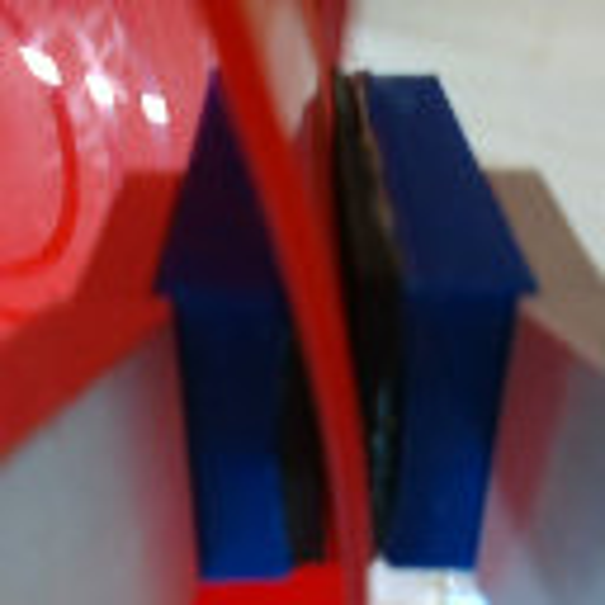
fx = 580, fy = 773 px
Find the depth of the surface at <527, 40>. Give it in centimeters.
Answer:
approximately 26.2 centimeters
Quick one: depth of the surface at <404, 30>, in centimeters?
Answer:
approximately 26.4 centimeters
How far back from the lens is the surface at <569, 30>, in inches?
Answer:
approximately 10.2 inches
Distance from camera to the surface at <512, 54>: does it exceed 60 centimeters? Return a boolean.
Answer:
false
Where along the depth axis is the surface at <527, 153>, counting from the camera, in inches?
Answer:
approximately 11.3 inches
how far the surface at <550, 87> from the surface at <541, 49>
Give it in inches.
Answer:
approximately 0.6 inches
